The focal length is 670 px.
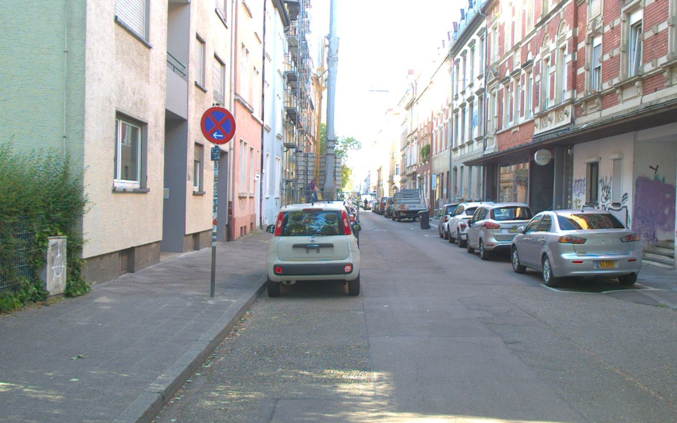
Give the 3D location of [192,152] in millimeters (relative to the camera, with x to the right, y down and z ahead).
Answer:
(-3803, -1464, 17590)

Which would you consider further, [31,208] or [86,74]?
[86,74]

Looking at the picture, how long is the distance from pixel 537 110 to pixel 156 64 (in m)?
18.4

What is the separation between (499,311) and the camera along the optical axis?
9932 millimetres

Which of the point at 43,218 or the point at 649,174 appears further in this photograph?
the point at 649,174

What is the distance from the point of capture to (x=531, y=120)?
2914cm

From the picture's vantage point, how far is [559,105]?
24.7 meters

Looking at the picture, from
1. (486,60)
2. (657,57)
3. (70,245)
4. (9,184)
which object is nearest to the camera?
(9,184)

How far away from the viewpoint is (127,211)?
40.2 feet

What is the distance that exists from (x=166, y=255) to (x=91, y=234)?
6071 millimetres

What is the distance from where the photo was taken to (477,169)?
133 feet

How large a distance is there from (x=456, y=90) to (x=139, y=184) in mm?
38818

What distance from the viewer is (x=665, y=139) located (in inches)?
714

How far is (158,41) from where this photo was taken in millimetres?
14084

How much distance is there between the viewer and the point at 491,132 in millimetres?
37103

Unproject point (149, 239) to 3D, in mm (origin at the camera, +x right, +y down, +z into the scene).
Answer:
(-3838, 551, 13771)

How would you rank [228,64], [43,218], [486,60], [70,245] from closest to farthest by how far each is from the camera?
1. [43,218]
2. [70,245]
3. [228,64]
4. [486,60]

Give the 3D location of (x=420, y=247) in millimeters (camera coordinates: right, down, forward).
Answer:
(2824, 1186, 23232)

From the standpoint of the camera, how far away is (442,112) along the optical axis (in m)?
55.7

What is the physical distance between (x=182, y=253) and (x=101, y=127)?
21.6ft

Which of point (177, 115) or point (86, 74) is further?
point (177, 115)

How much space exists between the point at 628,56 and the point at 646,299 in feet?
32.9

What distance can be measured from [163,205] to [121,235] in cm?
288
